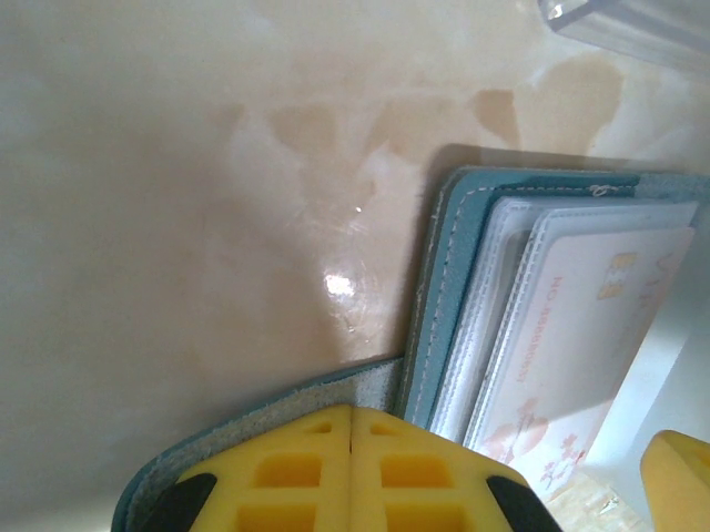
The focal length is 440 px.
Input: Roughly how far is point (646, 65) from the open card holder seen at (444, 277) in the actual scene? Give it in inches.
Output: 2.5 inches
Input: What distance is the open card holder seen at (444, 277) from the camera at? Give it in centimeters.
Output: 8.1 centimeters
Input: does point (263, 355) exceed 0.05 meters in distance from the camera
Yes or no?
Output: Yes
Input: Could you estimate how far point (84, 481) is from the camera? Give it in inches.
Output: 2.8 inches
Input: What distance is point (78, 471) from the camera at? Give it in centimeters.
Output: 7.0 centimeters
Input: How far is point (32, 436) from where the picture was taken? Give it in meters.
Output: 0.064 meters
